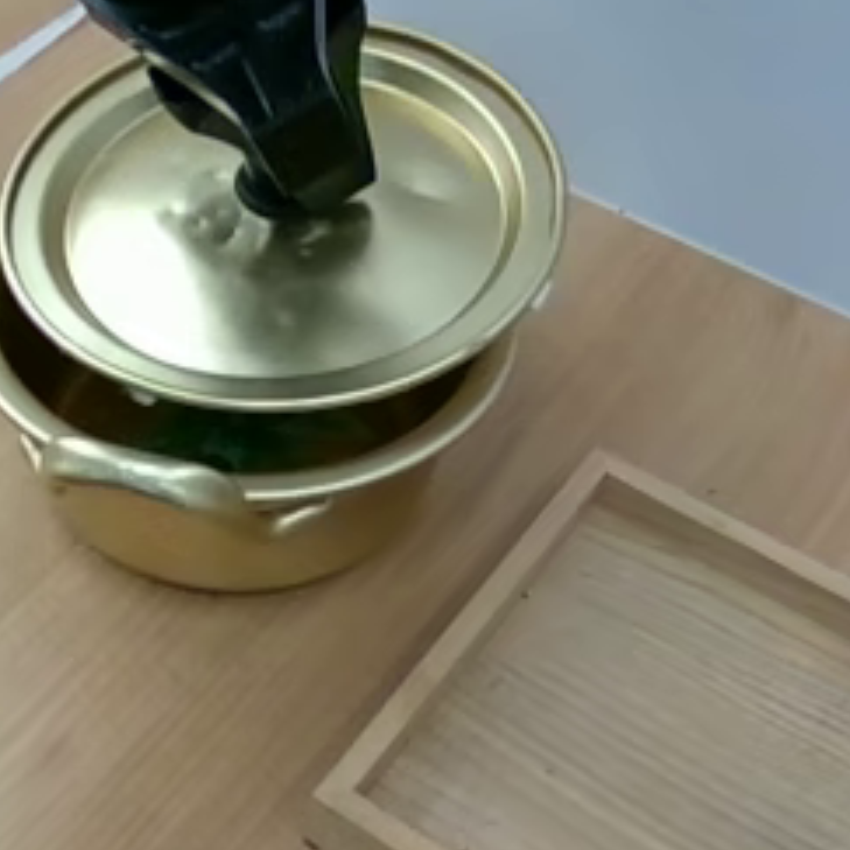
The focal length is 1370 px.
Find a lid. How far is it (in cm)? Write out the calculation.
Position in the image: (201, 302)
Opposite edges: (6, 262), (561, 191)
Span in pixels = sqrt((561 - 6)**2 + (262 - 191)**2) = 560 px
Real span ~ 15.4 cm
Distance from the camera = focal length * real span / span in pixels = 1370 * 15.4 / 560 = 37.7 cm
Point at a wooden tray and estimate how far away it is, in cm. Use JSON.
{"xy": [729, 802], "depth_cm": 38.1}
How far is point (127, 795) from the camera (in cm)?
38.1
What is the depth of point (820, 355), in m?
0.509
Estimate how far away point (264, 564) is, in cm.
40.4
